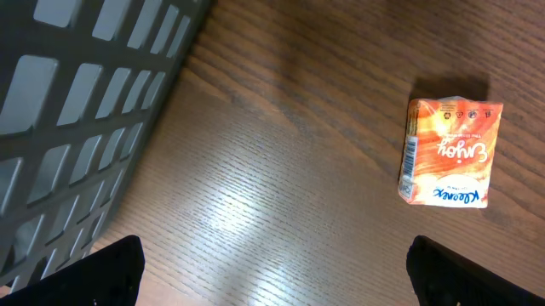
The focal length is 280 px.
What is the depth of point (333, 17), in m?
0.203
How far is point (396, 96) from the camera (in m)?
0.209
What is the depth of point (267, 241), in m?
0.239
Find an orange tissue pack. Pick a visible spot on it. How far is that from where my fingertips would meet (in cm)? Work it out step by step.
Where the fingertips would meet: at (271, 251), depth ≈ 9.5 cm
Orange tissue pack: at (453, 123), depth ≈ 18.5 cm
Ahead = object depth - fingertip depth = 18.5 - 9.5 = 9.0 cm
Right of the fingertips ≈ 12.2 cm
Down from the fingertips ≈ -5.4 cm
Distance = √(ahead² + right² + down²) = √(9.0² + 12.2² + (-5.4)²) = 16.1 cm
